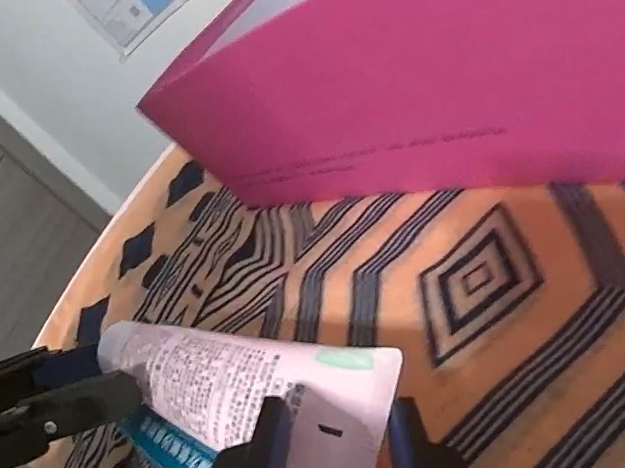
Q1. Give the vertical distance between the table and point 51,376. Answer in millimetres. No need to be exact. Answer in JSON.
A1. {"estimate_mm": 60}

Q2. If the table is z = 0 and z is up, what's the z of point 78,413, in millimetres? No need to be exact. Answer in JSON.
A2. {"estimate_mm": 64}

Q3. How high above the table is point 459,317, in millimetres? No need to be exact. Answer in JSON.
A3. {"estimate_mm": 0}

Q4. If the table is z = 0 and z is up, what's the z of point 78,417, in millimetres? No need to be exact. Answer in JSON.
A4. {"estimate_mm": 63}

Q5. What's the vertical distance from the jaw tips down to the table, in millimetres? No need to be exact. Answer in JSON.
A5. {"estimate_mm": 24}

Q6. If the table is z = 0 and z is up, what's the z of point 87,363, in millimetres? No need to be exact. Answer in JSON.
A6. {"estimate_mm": 49}

